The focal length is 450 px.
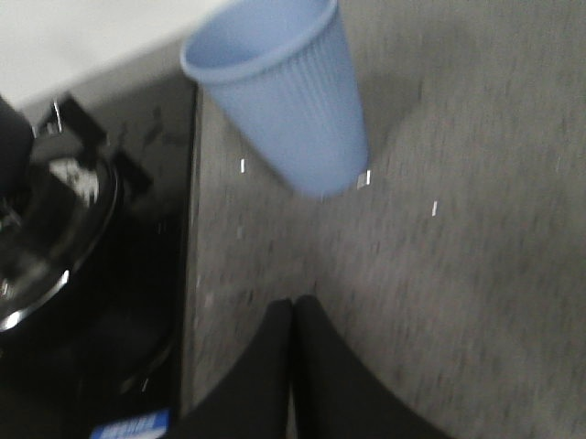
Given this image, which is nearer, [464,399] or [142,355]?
[464,399]

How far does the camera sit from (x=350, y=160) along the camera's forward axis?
0.783 ft

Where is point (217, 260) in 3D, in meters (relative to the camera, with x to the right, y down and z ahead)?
(-0.048, 0.031, 0.272)

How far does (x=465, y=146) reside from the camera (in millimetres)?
250

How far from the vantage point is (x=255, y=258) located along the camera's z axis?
260mm

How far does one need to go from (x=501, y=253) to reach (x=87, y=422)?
0.725 feet

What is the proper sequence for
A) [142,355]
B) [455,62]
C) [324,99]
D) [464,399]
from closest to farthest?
[464,399] < [324,99] < [142,355] < [455,62]

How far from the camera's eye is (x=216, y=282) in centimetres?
26.2

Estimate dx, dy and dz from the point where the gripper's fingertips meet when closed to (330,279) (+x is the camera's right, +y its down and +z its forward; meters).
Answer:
(0.017, 0.004, 0.114)

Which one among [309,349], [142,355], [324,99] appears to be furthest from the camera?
[142,355]

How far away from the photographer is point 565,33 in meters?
0.275

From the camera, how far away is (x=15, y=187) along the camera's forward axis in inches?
11.54

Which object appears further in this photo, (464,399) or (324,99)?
(324,99)

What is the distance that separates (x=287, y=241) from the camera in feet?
0.848

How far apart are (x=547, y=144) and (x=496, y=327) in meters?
0.104

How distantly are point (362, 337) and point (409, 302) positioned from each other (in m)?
0.027

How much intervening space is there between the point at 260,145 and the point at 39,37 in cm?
43.7

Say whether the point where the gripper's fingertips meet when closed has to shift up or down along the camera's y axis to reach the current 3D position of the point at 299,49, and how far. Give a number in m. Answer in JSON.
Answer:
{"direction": "up", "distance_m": 0.094}

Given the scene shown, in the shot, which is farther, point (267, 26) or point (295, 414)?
point (267, 26)

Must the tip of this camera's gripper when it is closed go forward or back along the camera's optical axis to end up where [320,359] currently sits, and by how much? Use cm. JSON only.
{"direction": "back", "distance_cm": 3.4}

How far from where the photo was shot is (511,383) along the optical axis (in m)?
0.171

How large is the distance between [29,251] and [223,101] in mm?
210

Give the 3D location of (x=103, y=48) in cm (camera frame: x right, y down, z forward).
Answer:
(-22.8, -19.1, 53.2)

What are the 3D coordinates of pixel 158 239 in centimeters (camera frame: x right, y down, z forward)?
(-9.2, 1.9, 30.0)

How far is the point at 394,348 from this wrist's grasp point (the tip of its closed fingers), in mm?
95

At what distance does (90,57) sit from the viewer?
1.765 ft

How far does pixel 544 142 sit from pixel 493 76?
0.209ft
